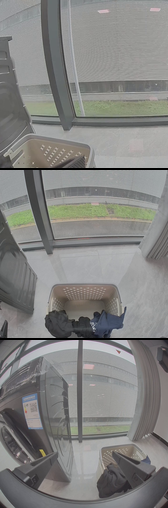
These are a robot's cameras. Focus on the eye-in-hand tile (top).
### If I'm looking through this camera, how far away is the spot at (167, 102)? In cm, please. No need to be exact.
Approximately 88 centimeters

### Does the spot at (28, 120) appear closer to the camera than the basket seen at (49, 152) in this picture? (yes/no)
No

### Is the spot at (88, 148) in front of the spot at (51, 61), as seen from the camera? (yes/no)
Yes

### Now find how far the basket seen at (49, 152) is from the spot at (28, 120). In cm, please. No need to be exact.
Approximately 41 centimeters

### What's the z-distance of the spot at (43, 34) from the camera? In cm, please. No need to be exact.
Approximately 96 centimeters

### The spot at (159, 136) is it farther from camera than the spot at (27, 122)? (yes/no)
No

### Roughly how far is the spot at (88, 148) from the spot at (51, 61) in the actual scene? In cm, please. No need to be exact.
Approximately 73 centimeters

